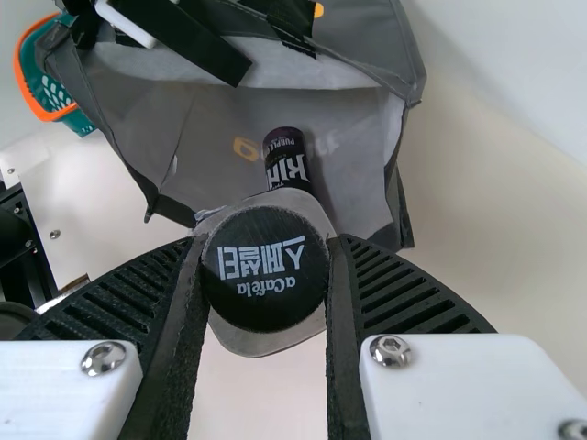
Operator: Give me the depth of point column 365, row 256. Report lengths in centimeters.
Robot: Around 10.4 cm.
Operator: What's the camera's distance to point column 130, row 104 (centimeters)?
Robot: Around 30.2 cm.
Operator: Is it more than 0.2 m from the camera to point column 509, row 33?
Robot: Yes.
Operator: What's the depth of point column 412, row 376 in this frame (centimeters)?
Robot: Around 5.8 cm.
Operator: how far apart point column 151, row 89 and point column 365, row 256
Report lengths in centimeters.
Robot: Around 31.1 cm.
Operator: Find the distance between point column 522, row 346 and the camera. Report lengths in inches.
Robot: Around 2.5 in.
